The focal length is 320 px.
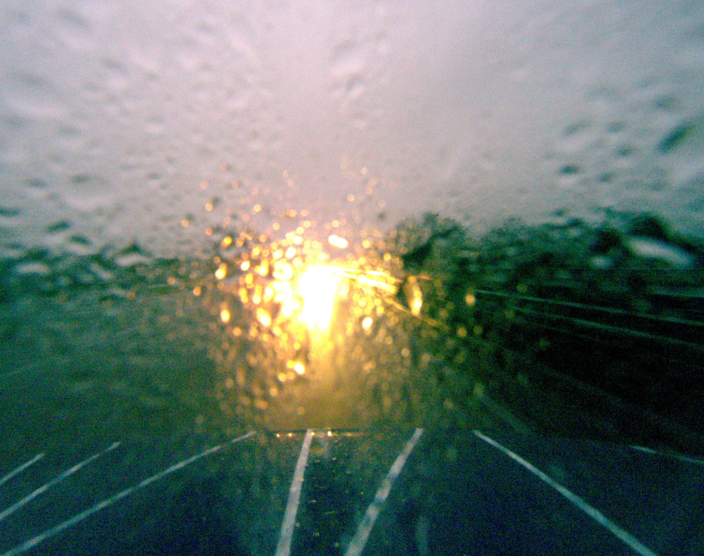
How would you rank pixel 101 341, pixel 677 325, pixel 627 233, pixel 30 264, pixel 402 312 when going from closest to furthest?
pixel 677 325 → pixel 101 341 → pixel 402 312 → pixel 627 233 → pixel 30 264

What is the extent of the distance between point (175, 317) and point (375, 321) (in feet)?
22.7

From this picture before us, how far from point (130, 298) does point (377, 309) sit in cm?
1456

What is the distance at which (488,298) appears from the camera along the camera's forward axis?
8.75 meters

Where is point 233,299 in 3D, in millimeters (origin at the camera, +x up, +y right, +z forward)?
(-1115, -6097, 15942)

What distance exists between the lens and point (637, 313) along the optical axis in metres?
4.62

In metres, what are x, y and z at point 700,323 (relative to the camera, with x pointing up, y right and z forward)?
(-0.47, 3.63, 3.94)

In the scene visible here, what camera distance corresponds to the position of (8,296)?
20.5 metres

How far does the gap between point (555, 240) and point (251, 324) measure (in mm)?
69601

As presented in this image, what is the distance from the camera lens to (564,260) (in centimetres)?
5720

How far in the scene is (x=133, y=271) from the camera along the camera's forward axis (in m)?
47.0

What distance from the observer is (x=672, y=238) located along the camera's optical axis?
47.1 m

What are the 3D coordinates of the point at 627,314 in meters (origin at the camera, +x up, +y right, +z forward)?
(-0.46, 3.56, 4.77)

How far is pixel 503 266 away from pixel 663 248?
2091cm

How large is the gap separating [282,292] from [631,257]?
46902 millimetres

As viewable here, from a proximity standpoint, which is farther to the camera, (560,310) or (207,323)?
(207,323)

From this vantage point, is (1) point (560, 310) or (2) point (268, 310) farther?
(2) point (268, 310)

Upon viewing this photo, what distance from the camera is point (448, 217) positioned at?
60142 millimetres

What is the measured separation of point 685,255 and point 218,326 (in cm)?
4948

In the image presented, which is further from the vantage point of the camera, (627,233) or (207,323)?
(627,233)

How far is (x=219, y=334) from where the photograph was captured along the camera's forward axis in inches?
310

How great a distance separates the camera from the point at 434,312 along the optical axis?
804 cm

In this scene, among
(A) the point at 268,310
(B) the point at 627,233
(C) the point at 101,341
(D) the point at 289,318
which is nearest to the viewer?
(C) the point at 101,341
